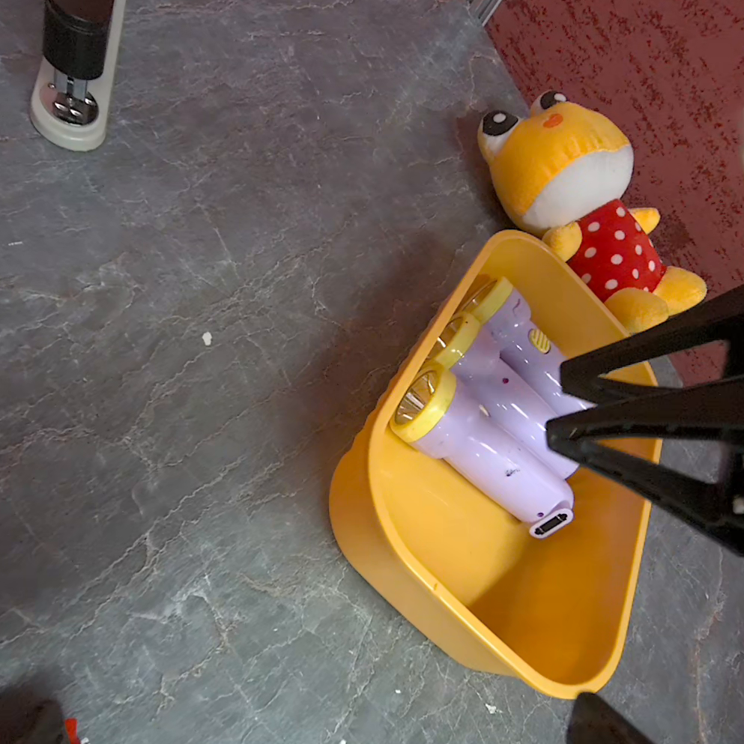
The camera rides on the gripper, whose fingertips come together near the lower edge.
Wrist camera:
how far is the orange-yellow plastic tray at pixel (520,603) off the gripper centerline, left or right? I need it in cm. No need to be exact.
12 centimetres right
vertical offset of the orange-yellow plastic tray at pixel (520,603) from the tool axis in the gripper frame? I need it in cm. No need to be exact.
13 centimetres down
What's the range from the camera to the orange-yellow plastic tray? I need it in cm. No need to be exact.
about 30 centimetres
